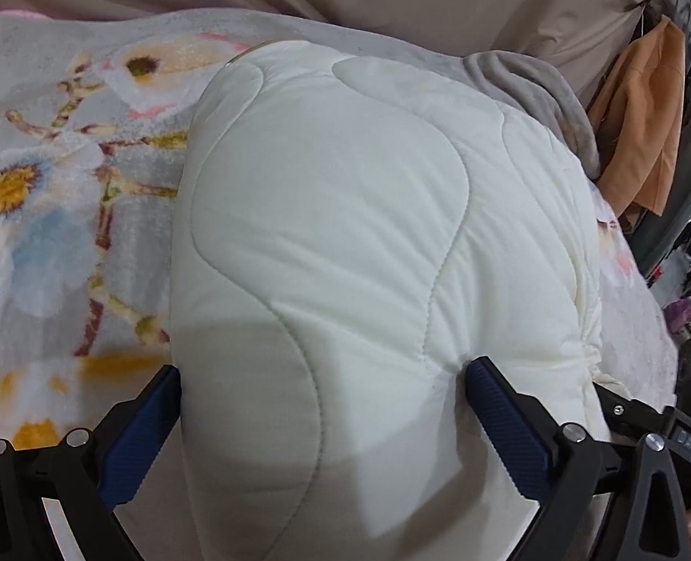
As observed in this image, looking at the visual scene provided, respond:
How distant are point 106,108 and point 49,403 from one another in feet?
0.891

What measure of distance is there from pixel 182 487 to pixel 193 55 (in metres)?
0.387

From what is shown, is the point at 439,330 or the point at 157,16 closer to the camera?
the point at 439,330

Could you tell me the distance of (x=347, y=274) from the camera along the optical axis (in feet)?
0.358

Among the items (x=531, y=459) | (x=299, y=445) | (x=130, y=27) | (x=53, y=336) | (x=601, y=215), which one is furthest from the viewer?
(x=601, y=215)

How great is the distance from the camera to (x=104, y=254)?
178mm

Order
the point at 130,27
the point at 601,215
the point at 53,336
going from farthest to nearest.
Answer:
the point at 601,215 > the point at 130,27 > the point at 53,336

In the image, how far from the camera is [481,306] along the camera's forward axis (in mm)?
124

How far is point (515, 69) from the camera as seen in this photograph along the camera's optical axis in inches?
19.56

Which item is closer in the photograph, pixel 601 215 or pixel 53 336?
pixel 53 336

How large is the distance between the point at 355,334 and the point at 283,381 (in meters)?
0.026

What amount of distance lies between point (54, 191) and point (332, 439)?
0.858 feet

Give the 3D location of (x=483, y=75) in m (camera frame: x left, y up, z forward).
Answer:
(-0.268, 0.380, 0.518)

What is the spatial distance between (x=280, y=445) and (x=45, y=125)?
0.350 meters

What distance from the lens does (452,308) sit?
11.8cm

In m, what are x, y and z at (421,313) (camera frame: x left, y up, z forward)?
(-0.026, -0.011, 0.113)

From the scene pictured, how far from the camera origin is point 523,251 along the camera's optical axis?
5.29 inches

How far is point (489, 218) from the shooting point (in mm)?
133

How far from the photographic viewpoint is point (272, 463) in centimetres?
8.9

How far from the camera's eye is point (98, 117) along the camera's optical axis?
0.231 m

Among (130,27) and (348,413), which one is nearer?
(348,413)

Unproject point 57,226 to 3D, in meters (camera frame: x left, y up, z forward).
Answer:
(0.199, 0.035, 0.171)

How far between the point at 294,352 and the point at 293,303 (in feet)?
0.049
